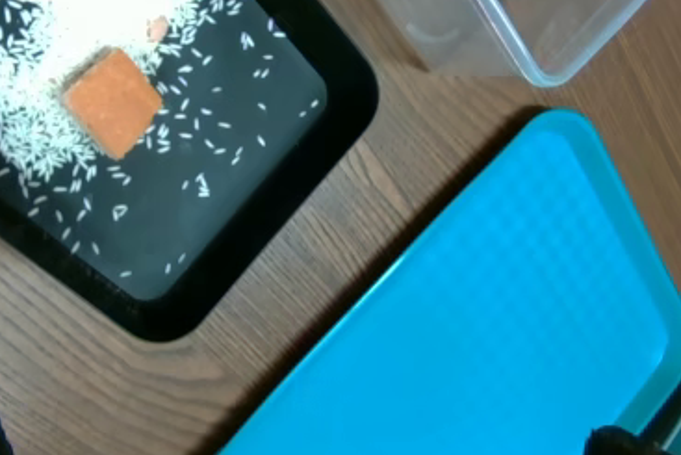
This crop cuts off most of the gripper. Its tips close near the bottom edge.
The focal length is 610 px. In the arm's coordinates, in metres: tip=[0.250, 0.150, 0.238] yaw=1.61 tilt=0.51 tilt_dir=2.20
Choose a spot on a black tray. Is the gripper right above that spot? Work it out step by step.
Black tray: at (180, 244)
Spot straight below the gripper: (97, 220)
Gap right in the picture: about 0.044 m
Gap up in the picture: about -0.016 m
Picture right, in the arm's axes = (cos(yaw), sin(yaw)) = (cos(1.61), sin(1.61)) = (-0.039, 0.999)
Picture up, in the arm's axes = (-sin(yaw), cos(yaw)) = (-0.999, -0.039)
Move = gap right * picture right + gap up * picture up = 0.044 * (-0.039, 0.999) + (-0.016) * (-0.999, -0.039) = (0.014, 0.045) m
New position = tip + move = (0.250, 0.150) + (0.014, 0.045) = (0.264, 0.195) m
Distance to move = sqrt(0.014^2 + 0.045^2) = 0.047 m
Lined up (within 0.02 m)? 0.047 >= 0.02, so no
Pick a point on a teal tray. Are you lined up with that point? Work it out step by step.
Teal tray: at (511, 344)
Spot straight below the gripper: (97, 220)
Gap right in the picture: about 0.293 m
Gap up in the picture: about -0.111 m
Picture right, in the arm's axes = (cos(yaw), sin(yaw)) = (cos(1.61), sin(1.61)) = (-0.039, 0.999)
Picture up, in the arm's axes = (-sin(yaw), cos(yaw)) = (-0.999, -0.039)
Move = gap right * picture right + gap up * picture up = 0.293 * (-0.039, 0.999) + (-0.111) * (-0.999, -0.039) = (0.099, 0.297) m
New position = tip + move = (0.250, 0.150) + (0.099, 0.297) = (0.349, 0.447) m
Distance to move = sqrt(0.099^2 + 0.297^2) = 0.313 m
Lined up (within 0.02 m)? 0.313 >= 0.02, so no
